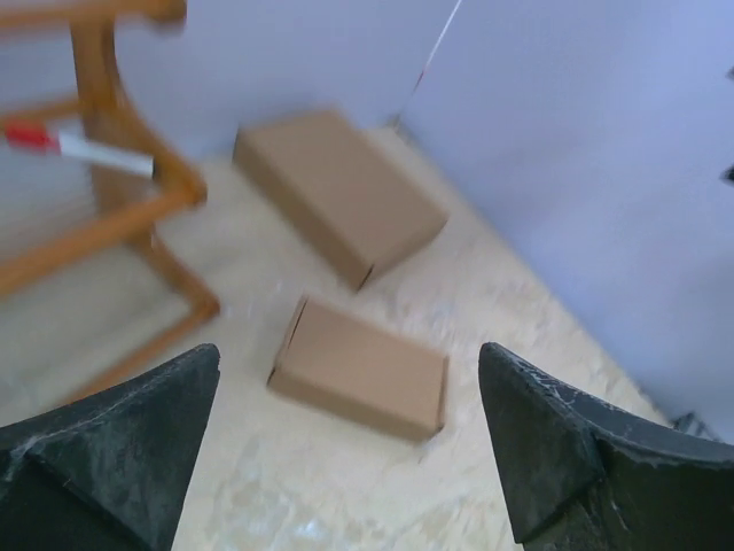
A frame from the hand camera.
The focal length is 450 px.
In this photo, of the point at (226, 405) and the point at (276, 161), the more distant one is the point at (276, 161).
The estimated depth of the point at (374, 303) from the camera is 0.59 m.
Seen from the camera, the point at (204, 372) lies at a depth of 0.13 m.
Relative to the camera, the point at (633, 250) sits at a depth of 0.68 m.
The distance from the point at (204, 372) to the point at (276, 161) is 0.49 m.
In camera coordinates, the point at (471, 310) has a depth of 0.65 m.
